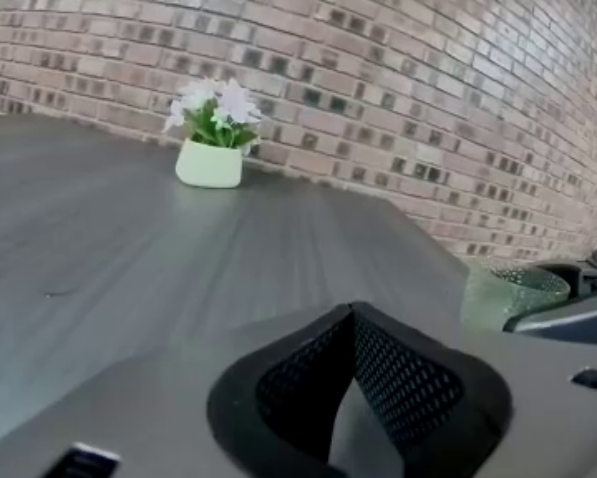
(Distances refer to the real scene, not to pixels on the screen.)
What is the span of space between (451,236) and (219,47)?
98.8cm

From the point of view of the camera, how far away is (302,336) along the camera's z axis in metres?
0.088

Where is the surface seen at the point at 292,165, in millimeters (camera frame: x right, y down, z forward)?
(-21, -207, 696)

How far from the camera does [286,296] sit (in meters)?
0.254

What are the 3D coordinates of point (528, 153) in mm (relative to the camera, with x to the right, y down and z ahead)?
(906, -296, 689)

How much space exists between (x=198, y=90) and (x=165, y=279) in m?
0.344

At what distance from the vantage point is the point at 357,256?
36.0 cm

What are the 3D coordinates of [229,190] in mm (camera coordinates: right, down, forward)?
(-136, -91, 489)

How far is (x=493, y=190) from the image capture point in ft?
2.473

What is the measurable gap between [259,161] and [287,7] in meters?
0.440

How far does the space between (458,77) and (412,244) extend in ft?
1.992

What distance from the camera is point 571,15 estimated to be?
0.384 meters

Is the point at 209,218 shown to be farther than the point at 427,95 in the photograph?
No

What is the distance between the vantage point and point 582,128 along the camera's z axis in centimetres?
63.2

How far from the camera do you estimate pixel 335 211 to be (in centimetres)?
52.5

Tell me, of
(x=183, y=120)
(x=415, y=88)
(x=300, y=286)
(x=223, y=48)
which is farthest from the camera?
(x=415, y=88)

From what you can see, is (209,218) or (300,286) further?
(209,218)

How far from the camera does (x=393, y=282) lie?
1.024ft

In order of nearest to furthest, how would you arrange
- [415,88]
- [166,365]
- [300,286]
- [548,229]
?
[166,365], [300,286], [415,88], [548,229]

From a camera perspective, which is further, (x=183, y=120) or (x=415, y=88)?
(x=415, y=88)

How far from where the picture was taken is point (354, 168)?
2.310 ft

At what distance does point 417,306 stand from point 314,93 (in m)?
0.589

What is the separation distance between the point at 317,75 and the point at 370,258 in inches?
20.55
